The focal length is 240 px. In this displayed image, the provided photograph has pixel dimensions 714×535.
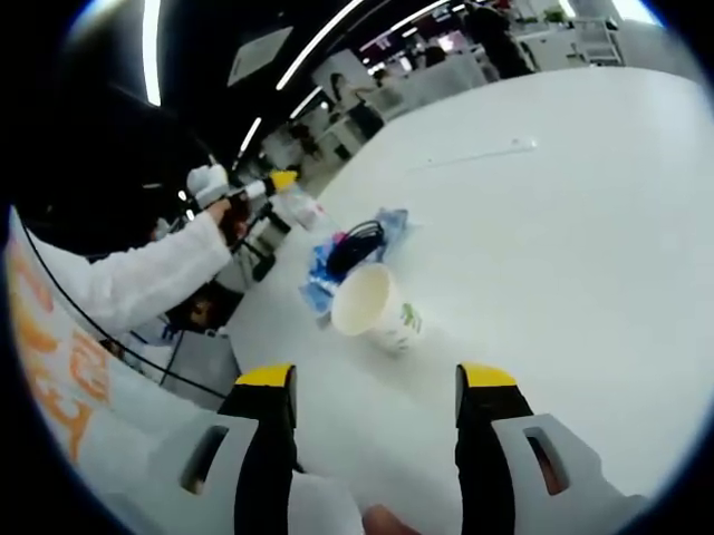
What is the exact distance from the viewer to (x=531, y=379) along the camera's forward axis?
137mm

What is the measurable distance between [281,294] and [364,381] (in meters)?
0.35

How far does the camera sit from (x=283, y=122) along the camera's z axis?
3.99 metres

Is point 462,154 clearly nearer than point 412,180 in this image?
Yes

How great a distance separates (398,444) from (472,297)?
163 millimetres

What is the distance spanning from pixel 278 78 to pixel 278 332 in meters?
4.84

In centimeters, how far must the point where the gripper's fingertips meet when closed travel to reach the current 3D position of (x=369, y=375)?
13.3

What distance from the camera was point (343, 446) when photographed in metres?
0.19

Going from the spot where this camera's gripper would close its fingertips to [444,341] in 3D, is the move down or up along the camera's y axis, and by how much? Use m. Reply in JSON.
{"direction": "down", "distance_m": 0.024}

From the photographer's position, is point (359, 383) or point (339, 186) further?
point (339, 186)

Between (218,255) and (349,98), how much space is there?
3531 mm

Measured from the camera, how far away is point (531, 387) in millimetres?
133

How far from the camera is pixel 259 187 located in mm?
360

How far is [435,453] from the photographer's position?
0.14m

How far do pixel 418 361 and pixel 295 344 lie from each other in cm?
22.9

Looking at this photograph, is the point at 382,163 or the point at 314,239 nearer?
the point at 314,239

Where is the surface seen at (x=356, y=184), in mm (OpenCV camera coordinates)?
(-41, -227, 679)

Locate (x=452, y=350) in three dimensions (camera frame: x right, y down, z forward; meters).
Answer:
(0.077, 0.084, 0.202)

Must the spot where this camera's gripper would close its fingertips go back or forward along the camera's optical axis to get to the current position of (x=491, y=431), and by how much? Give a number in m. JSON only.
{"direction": "back", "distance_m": 0.078}

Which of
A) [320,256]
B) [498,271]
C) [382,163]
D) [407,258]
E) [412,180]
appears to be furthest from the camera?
[382,163]

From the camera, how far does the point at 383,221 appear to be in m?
0.40

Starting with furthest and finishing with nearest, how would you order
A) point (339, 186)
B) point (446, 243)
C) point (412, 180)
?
point (339, 186), point (412, 180), point (446, 243)

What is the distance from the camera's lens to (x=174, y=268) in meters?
0.29

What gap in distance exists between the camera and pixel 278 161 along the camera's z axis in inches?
176.12

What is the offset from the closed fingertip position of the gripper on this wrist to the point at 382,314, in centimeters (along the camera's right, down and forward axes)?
(-0.2, -1.3, 5.4)

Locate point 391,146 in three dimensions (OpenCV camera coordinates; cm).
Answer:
(6.9, -38.5, 73.2)

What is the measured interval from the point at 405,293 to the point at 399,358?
8.3cm
